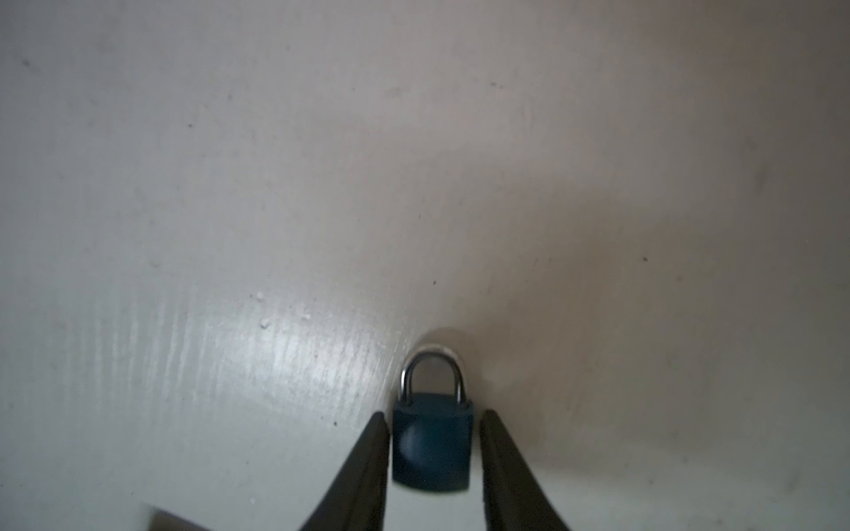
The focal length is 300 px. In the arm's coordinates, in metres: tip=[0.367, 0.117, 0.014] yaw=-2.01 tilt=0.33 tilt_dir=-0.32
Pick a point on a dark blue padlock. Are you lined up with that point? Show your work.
Dark blue padlock: pixel (432, 419)
Going straight down, the gripper lands at: (432, 428)
Offset right in the picture ≈ 0.000 m
Offset up in the picture ≈ 0.009 m
Picture right, in the arm's axes = (cos(yaw), sin(yaw)) = (cos(-2.01), sin(-2.01)) = (-0.425, -0.905)
Picture up, in the arm's axes = (-sin(yaw), cos(yaw)) = (0.905, -0.425)
Move = offset right × picture right + offset up × picture up = 0.000 × (-0.425, -0.905) + 0.009 × (0.905, -0.425) = (0.008, -0.004) m
Target = tip + move = (0.367, 0.117) + (0.008, -0.004) = (0.375, 0.113) m
Distance to move = √(0.008² + (-0.004)²) = 0.009 m
Lined up (within 0.02 m)? 0.009 < 0.02, so yes
